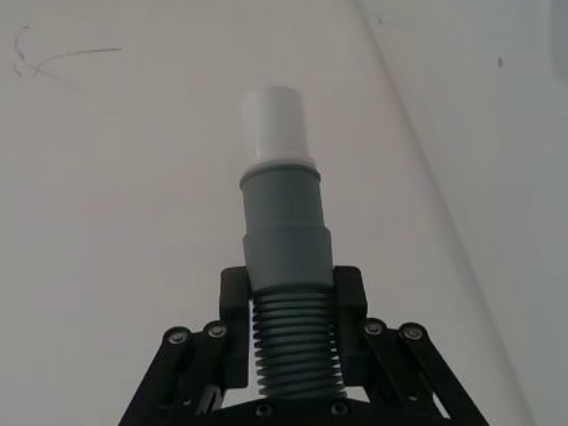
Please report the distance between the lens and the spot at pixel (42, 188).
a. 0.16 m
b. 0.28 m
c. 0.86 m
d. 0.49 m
d.
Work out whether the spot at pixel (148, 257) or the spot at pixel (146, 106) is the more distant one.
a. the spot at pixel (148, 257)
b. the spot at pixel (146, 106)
b.
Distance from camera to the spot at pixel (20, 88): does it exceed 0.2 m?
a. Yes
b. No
a.
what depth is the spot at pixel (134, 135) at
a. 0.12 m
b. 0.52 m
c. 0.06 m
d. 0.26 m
b.
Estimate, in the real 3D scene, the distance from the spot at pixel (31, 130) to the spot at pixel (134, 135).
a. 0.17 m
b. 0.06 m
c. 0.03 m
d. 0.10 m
d.
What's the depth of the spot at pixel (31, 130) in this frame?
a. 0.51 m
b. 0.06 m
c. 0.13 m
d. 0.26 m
a.
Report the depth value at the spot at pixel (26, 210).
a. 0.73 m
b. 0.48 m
b.
